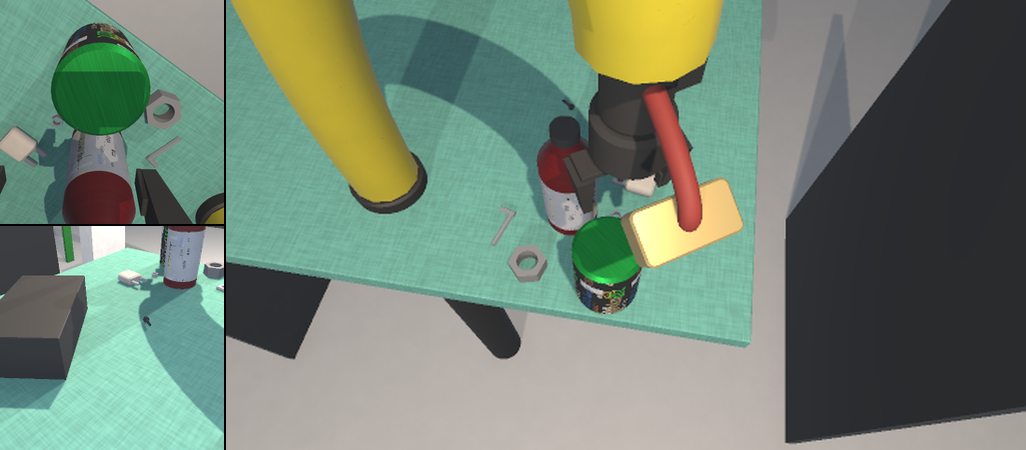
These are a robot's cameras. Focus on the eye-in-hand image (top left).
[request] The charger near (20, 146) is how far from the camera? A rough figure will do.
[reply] 31cm
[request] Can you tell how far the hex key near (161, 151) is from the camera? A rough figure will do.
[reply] 34cm
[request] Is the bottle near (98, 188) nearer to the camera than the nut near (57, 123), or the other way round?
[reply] The bottle
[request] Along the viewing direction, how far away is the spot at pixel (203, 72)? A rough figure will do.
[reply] 125cm
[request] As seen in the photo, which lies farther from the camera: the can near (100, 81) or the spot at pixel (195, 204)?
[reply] The spot at pixel (195, 204)
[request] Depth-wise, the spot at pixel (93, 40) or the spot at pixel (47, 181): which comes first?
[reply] The spot at pixel (93, 40)
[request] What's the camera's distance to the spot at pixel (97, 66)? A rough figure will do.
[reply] 18cm
